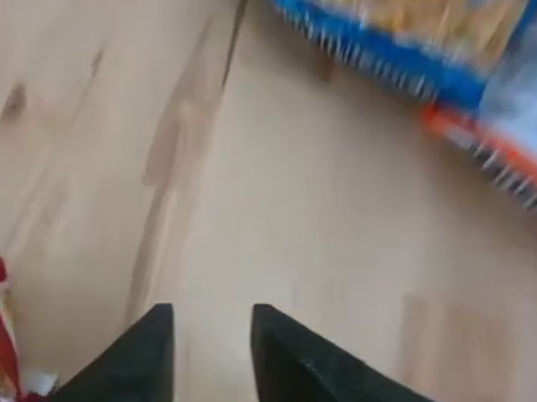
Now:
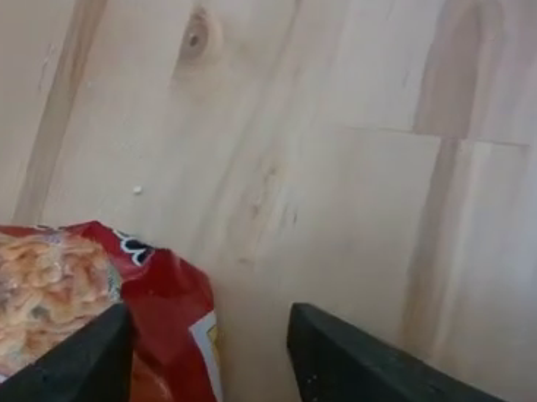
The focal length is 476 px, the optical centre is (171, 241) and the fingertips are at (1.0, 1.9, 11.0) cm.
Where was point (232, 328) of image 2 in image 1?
[28, 295]
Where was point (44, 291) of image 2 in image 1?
out of view
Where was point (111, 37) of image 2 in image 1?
out of view
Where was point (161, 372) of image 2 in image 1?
out of view
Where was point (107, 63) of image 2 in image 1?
out of view
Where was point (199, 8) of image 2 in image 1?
[19, 85]
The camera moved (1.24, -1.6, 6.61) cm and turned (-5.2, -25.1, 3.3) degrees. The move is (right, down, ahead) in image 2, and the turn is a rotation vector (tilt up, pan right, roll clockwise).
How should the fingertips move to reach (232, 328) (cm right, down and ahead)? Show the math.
Match in image 1: (28, 295)
Lens distortion: small
Without the rotation = (28, 295) rotated by (5.2, 25.1, -3.3) degrees = (243, 252)
Parallax in y = 252 - 328 = -76 px
Pixels from centre = 252 - 241 = 11 px
Depth = (focal length * move down - pixels from centre * move ahead) / parallax = (476 * (-1.6) - 11 * 6.61) / (-76) = (-761.6 - 72.71) / (-76) = -834.31 / (-76) = 11.0 cm
Right of the camera = (x - centre x) * depth / focal length = (232 - 171) * 11.0 / 476 = 1.4 cm
Down from the camera = (y - centre y) * depth / focal length = (328 - 241) * 11.0 / 476 = 2.0 cm
From the fingertips = (right, down, depth) - fingertips = (1.4, 2.0, 11.0) - (1.0, 1.9, 11.0) = (0.4, 0.1, 0.0) cm
Would the fingertips close on that exact spot? yes
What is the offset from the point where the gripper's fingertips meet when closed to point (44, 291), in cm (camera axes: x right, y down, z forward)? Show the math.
Match in image 1: out of view, so can't triangulate
Depth ~ 11.7 cm
Right of the camera = (x - centre x) * depth / focal length = (44 - 171) * 11.7 / 476 = -3.1 cm
Down from the camera = (y - centre y) * depth / focal length = (291 - 241) * 11.7 / 476 = 1.2 cm
From the fingertips = (right, down, depth) - fingertips = (-3.1, 1.2, 11.7) - (1.0, 1.9, 11.0) = (-4.1, -0.7, 0.7) cm
Would the fingertips close on that exact spot? maybe
